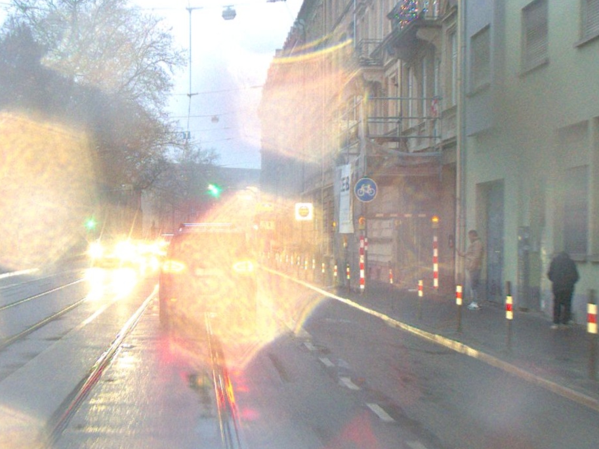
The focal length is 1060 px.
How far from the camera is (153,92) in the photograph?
44.4 m

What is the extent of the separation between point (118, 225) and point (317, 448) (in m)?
11.2

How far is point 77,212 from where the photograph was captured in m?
73.2

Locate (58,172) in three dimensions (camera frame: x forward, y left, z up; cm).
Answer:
(5996, 1380, 287)

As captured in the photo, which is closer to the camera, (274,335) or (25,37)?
(274,335)

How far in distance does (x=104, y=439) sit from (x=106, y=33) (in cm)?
5241

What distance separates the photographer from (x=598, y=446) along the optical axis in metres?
8.60

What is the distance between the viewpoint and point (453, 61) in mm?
29890

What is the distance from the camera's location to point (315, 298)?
91.3 ft

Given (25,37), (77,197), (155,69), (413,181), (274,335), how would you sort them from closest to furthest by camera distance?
1. (274,335)
2. (413,181)
3. (155,69)
4. (25,37)
5. (77,197)

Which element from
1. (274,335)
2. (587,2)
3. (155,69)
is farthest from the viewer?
(155,69)

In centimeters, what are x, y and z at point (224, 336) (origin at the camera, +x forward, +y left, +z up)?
(1872, 134, -189)

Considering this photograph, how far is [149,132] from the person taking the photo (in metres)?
44.4

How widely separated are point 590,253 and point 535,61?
205 inches

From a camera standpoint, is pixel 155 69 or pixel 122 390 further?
pixel 155 69

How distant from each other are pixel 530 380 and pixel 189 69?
110 ft

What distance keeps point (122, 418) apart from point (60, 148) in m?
52.6

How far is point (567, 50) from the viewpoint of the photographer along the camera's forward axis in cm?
2075

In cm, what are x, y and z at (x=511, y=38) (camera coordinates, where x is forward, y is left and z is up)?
(2429, -473, 399)

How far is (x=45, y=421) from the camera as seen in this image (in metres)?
8.95

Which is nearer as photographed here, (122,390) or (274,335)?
(122,390)

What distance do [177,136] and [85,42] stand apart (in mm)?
17807

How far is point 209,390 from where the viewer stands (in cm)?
1870
